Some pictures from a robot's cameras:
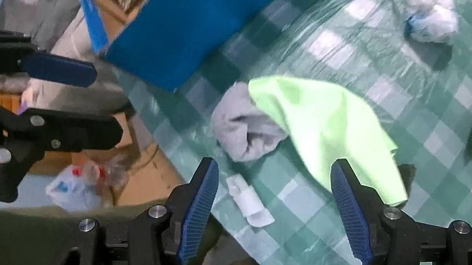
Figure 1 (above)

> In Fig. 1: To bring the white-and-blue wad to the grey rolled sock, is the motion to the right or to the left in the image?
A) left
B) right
A
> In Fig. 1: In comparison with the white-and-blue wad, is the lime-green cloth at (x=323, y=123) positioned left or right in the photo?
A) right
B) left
B
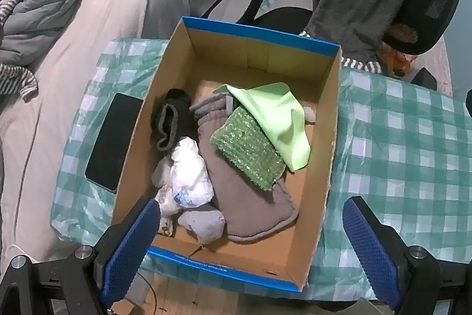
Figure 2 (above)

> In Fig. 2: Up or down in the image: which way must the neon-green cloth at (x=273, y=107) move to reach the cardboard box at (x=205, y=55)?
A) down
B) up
B
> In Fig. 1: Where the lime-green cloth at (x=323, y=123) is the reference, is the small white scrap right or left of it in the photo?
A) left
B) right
A
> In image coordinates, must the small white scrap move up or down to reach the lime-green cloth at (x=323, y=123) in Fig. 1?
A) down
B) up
B
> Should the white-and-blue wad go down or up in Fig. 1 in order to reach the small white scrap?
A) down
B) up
A
